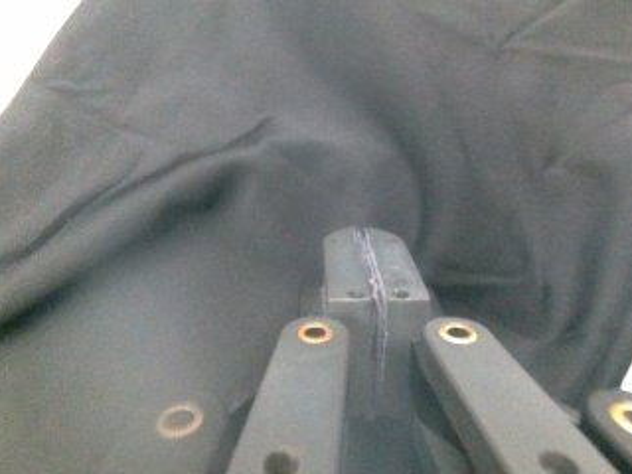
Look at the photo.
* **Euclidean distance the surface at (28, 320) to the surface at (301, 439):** 5.4 inches
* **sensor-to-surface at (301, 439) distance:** 2.0 inches
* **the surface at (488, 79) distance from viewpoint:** 6.6 inches
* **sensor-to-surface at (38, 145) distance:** 6.4 inches
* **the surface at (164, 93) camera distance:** 6.6 inches
